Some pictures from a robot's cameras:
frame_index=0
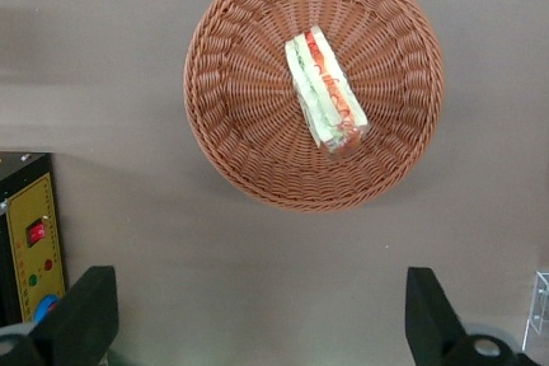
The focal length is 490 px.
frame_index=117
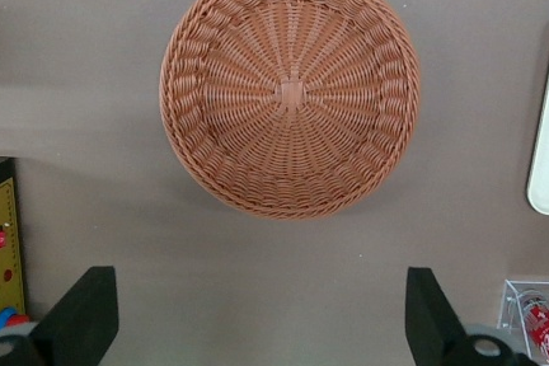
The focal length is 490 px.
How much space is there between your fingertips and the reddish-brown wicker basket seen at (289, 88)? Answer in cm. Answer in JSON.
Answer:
{"answer_cm": 44.1}
